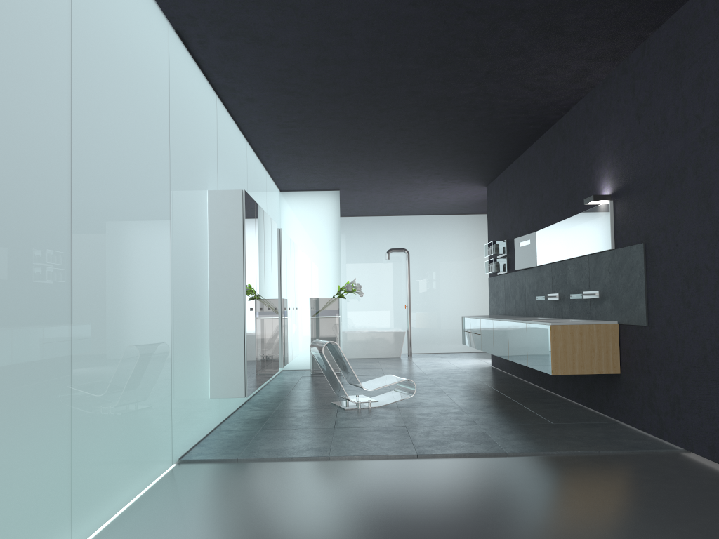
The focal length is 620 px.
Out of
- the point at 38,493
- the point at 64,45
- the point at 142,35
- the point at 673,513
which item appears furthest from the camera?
the point at 142,35

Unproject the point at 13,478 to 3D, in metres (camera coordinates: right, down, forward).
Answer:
(-1.57, 0.88, 2.82)

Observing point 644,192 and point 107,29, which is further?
point 644,192

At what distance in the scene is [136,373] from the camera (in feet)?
14.5

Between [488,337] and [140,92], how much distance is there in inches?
265

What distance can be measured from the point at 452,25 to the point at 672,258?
285 cm

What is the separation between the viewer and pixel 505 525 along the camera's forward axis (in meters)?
3.69

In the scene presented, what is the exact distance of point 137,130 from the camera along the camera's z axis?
4539 mm

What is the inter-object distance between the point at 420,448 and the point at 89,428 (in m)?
2.99

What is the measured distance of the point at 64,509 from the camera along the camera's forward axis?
329 cm

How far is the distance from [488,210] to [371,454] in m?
8.60

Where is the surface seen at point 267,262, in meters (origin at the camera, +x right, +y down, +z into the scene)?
(-1.22, -0.28, 8.32)

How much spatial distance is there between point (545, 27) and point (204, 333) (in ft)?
14.5

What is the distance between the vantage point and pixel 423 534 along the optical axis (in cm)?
357

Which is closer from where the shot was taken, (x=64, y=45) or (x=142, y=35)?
(x=64, y=45)

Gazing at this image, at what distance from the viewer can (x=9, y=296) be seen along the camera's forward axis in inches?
111

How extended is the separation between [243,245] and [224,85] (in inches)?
72.6

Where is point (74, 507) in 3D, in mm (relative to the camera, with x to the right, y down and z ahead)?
(-1562, 1230, 3407)

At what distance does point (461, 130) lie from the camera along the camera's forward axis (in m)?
8.91

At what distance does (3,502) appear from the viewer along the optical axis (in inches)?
108

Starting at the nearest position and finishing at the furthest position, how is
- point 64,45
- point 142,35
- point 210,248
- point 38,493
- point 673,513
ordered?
point 38,493 → point 64,45 → point 673,513 → point 142,35 → point 210,248

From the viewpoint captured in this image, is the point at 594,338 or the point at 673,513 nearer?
the point at 673,513

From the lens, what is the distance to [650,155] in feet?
19.3
